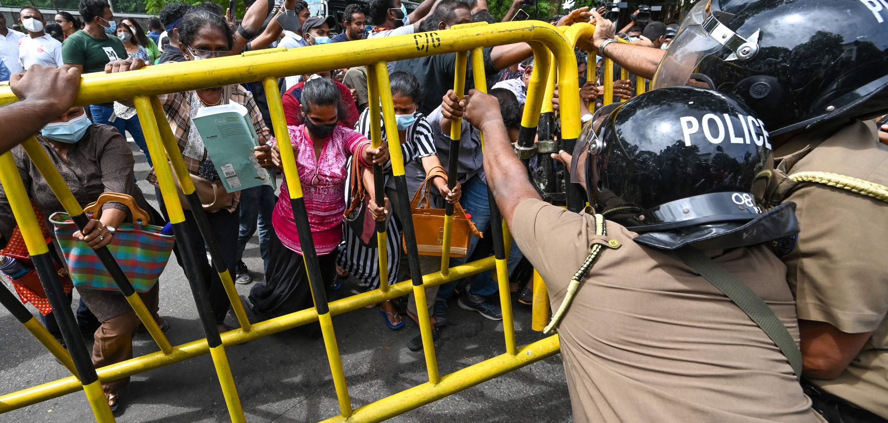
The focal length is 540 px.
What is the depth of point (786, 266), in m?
1.473
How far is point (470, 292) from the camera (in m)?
3.494
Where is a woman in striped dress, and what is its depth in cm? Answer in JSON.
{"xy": [411, 150], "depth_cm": 293.7}
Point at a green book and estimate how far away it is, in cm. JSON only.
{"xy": [232, 146], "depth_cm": 195.6}
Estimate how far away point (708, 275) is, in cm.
135.1
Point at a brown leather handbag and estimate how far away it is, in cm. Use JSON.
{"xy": [436, 224], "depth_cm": 247.0}
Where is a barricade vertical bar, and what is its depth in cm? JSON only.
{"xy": [307, 244], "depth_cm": 173.9}
